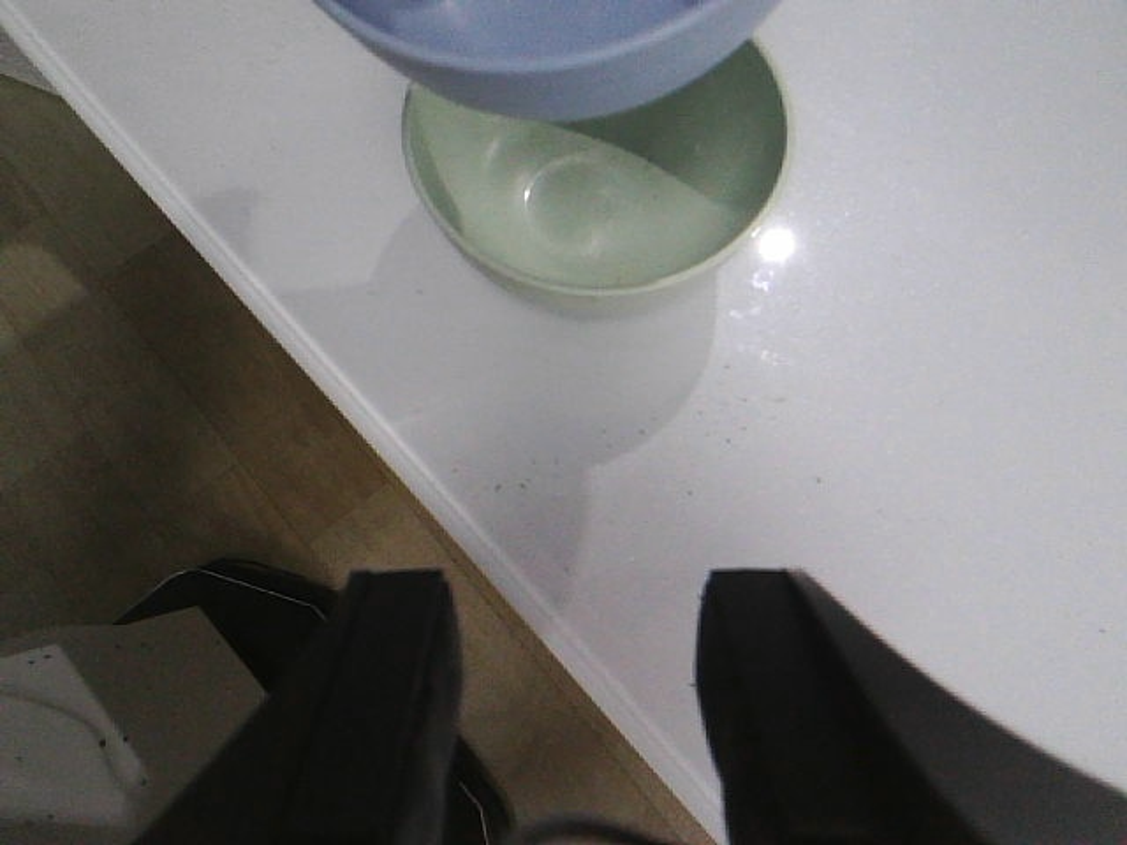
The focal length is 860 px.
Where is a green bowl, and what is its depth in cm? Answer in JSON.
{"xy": [627, 201], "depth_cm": 35.1}
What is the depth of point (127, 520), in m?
1.10
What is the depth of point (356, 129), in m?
0.37
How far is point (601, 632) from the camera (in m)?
0.30
